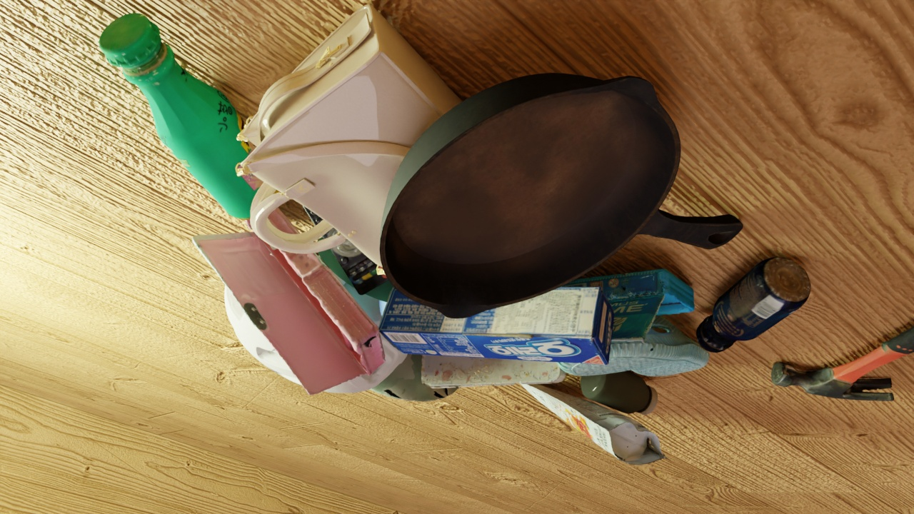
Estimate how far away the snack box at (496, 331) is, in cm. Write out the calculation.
Endpoints: (380, 325), (612, 325)
Real size ≈ 22.5 cm
Apparent size = 612 - 380 = 232 px
Focal length ≈ 660 px
Distance from the camera = focal length × real size / apparent size = 660 × 22.5 / 232 = 64.0 cm
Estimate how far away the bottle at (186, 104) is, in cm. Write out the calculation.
Endpoints: (110, 23), (254, 195)
Real size ≈ 19.8 cm
Apparent size = √((254 - 110)² + (195 - 23)²) = 224 px
Distance from the camera = focal length × real size / apparent size = 660 × 19.8 / 224 = 58.3 cm
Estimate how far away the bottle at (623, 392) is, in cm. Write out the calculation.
Endpoints: (581, 390), (657, 393)
Real size ≈ 11.1 cm
Apparent size = √((657 - 581)² + (393 - 390)²) = 76 px
Distance from the camera = focal length × real size / apparent size = 660 × 11.1 / 76 = 96.4 cm
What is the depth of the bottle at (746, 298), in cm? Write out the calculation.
Endpoints: (697, 340), (803, 268)
Real size ≈ 13.5 cm
Apparent size = √((803 - 697)² + (340 - 268)²) = 128 px
Distance from the camera = focal length × real size / apparent size = 660 × 13.5 / 128 = 69.6 cm
